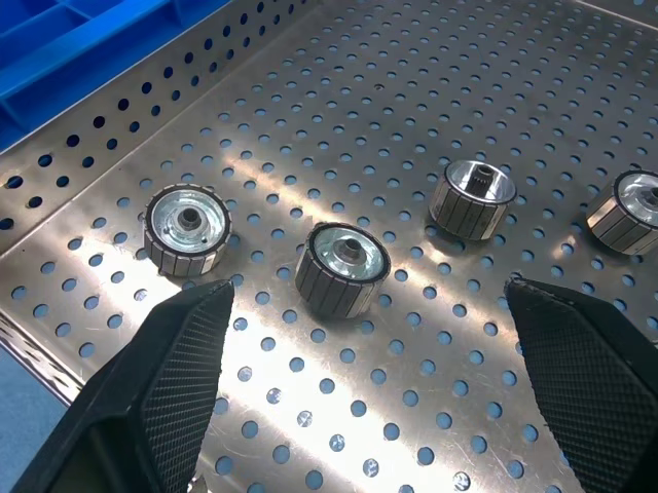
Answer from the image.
### Can you tell how far the spot at pixel [301, 463] is from the camera?
About 161 mm.

### what is distance of the spot at pixel [103, 334] to the camera
Roughly 179 mm from the viewpoint.

### How far apart are the spot at pixel [103, 334] and the spot at pixel [451, 385] in real space, point to point?
roughly 157 mm

